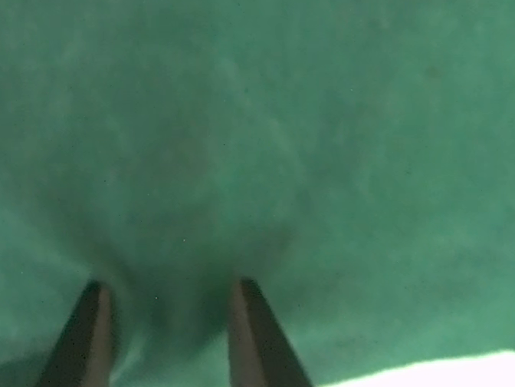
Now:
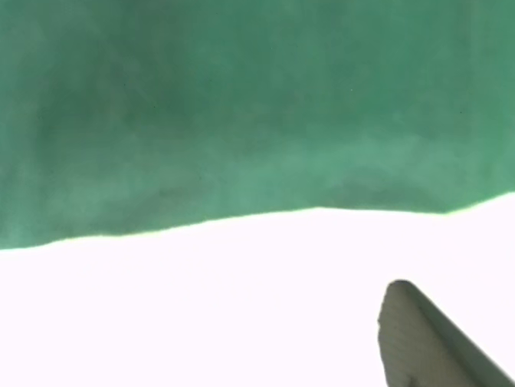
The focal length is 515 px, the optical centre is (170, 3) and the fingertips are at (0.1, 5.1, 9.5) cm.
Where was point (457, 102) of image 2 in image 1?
out of view
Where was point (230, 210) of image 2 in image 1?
[411, 359]
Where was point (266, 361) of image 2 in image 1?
out of view
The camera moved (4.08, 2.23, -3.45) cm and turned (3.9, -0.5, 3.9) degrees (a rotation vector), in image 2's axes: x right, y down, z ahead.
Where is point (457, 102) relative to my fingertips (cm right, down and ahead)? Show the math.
In image 1: out of view, so can't triangulate
Estimated depth ≈ 14.3 cm
Right of the camera ≈ 8.0 cm
Down from the camera ≈ 2.5 cm
Offset = (right, down, depth) − fingertips = (8.0, 2.5, 14.3) − (0.1, 5.1, 9.5) = (7.9, -2.6, 4.8) cm
Would the fingertips close on that exact spot? no
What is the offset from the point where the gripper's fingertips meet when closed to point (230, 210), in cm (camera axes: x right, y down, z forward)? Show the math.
In image 1: (411, 359)
Lens distortion: small
Corrected for the turn = (411, 359) rotated by (-3.9, 0.5, -3.9) degrees = (455, 396)
Parallax in x = 455 − 230 = 225 px
Pixels from centre = 455 − 170 = 285 px
Depth = (focal length × move right − pixels from centre × move ahead) ÷ parallax = (515 × 4.08 − 285 × (-3.45)) ÷ 225 = (2101.2 − (-983.25)) ÷ 225 = 3084.45 ÷ 225 = 13.7 cm
Right of the camera ≈ 1.6 cm
Down from the camera ≈ 5.1 cm
Offset = (right, down, depth) − fingertips = (1.6, 5.1, 13.7) − (0.1, 5.1, 9.5) = (1.5, 0.0, 4.2) cm
Would the fingertips close on that exact spot? no
